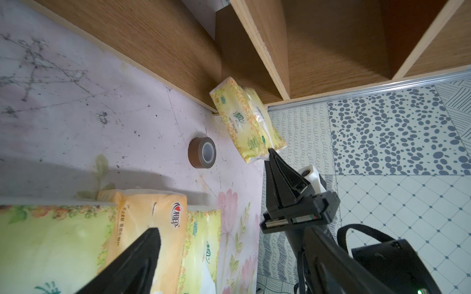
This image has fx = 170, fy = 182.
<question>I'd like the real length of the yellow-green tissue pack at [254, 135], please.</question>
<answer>0.13 meters.</answer>
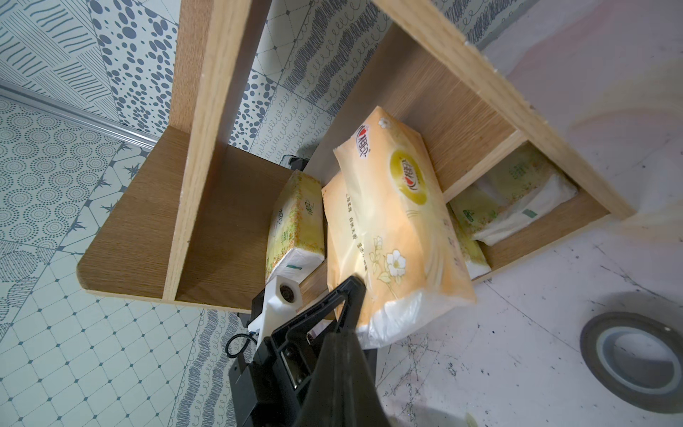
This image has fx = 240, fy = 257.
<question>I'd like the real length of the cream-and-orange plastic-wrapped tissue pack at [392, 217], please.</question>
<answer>0.15 meters.</answer>
